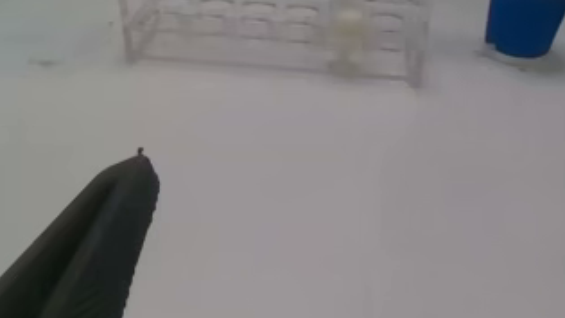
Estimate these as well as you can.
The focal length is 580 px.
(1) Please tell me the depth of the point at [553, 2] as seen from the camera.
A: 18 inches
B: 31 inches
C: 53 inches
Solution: A
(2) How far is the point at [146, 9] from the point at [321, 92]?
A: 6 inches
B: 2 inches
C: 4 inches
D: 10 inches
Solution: A
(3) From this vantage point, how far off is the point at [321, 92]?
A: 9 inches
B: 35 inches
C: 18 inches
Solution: C
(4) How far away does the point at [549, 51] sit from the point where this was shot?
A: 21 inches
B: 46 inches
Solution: A
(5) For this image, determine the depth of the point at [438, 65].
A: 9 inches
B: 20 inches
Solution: B
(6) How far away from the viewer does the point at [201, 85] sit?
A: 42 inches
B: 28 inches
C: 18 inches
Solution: C
